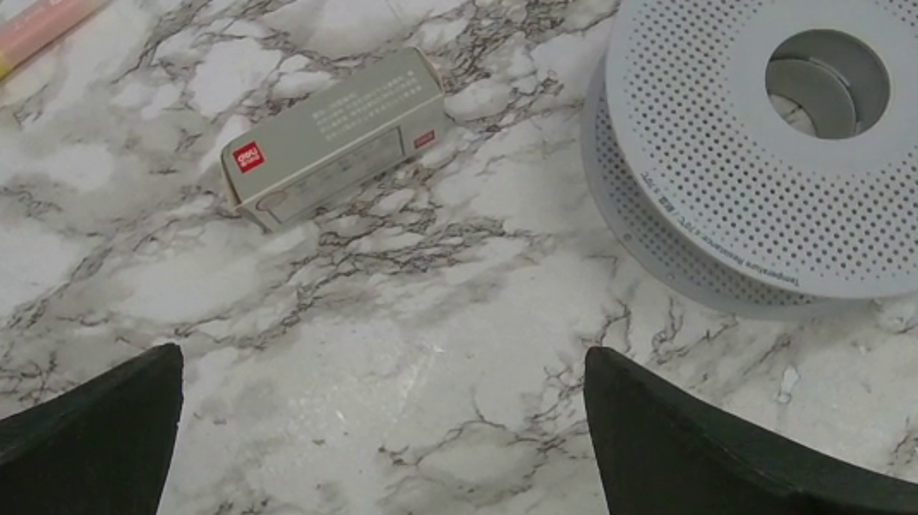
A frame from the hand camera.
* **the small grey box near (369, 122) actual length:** 117 millimeters
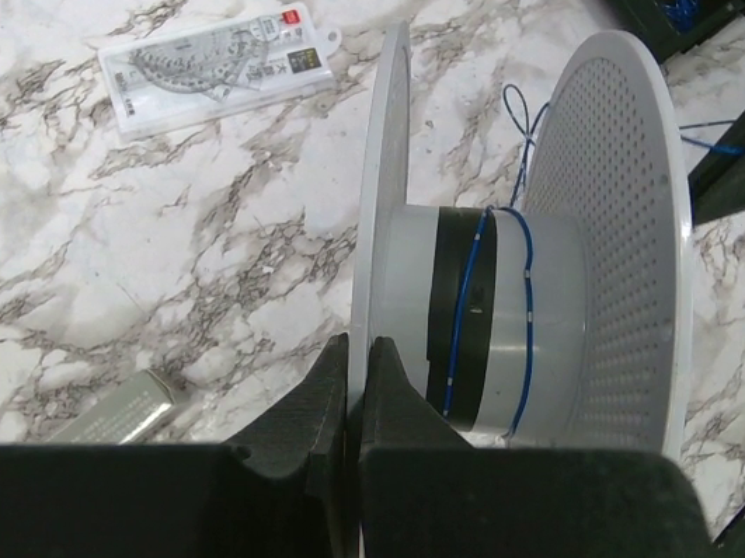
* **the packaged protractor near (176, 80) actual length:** 191 millimeters
